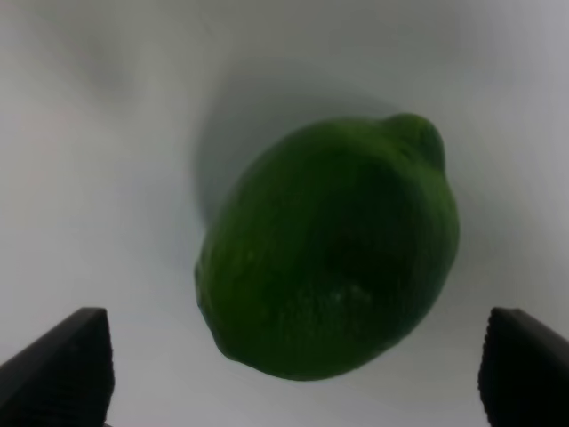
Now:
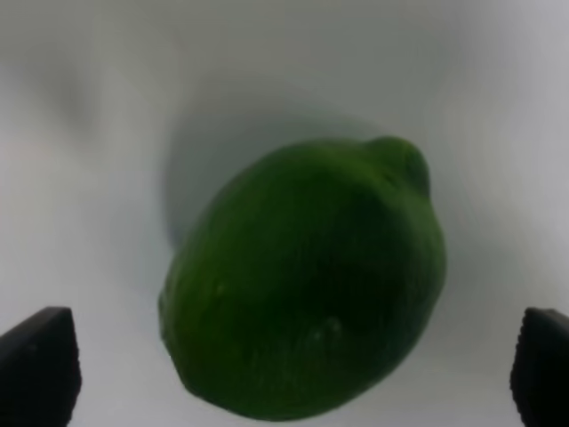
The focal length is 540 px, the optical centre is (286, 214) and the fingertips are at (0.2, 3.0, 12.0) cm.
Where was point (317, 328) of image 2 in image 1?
[338, 290]
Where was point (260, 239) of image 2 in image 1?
[285, 208]
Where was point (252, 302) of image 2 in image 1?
[278, 265]
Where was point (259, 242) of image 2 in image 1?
[283, 211]
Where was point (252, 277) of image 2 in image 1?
[277, 242]
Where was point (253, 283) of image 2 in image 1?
[279, 248]
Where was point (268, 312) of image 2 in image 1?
[293, 275]
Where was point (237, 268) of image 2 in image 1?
[264, 234]
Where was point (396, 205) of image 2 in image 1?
[411, 176]
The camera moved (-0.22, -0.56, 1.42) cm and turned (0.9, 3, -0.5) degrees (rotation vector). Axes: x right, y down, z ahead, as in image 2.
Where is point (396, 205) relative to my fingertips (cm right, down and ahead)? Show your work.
Same point in image 1: (411, 176)
Lens distortion: small
Without the rotation = (411, 176) rotated by (-0.9, -3, 0.5) degrees = (382, 186)
Disparity in y = 186 - 205 = -19 px
Pixels from centre = 186 - 214 = -28 px
Depth = (focal length * move down - pixels from centre * move ahead) / disparity = (540 * (-0.56) - (-28) * 1.42) / (-19) = (-302.4 - (-39.76)) / (-19) = -262.64 / (-19) = 13.8 cm
Right of the camera = (x - centre x) * depth / focal length = (396 - 286) * 13.8 / 540 = 2.8 cm
Down from the camera = (y - centre y) * depth / focal length = (205 - 214) * 13.8 / 540 = -0.2 cm
Offset = (right, down, depth) - fingertips = (2.8, -0.2, 13.8) - (0.2, 3.0, 12.0) = (2.6, -3.2, 1.8) cm
Between the fingers? no
